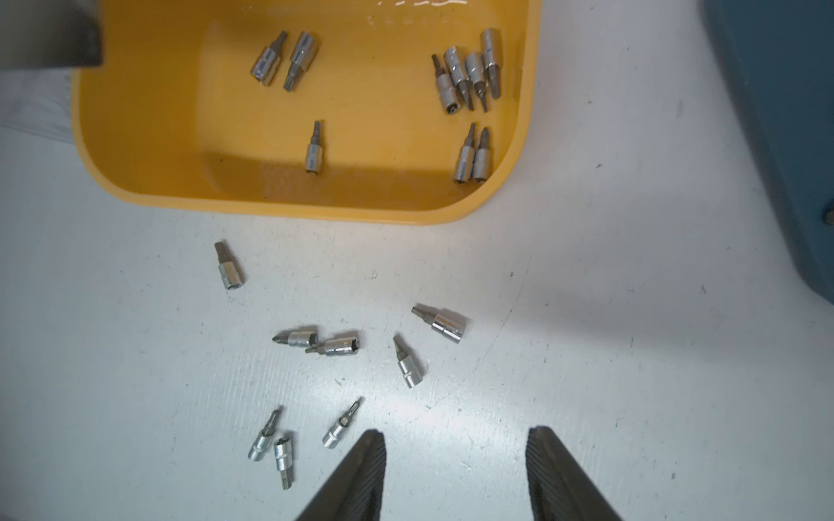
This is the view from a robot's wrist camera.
which direction should the robot hand go, and how much, to face the shallow yellow plastic storage box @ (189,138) straight on
18.2 centimeters to the left, 7.2 centimeters up.
How far away from the viewer does the shallow yellow plastic storage box sit?
21.5 centimeters.
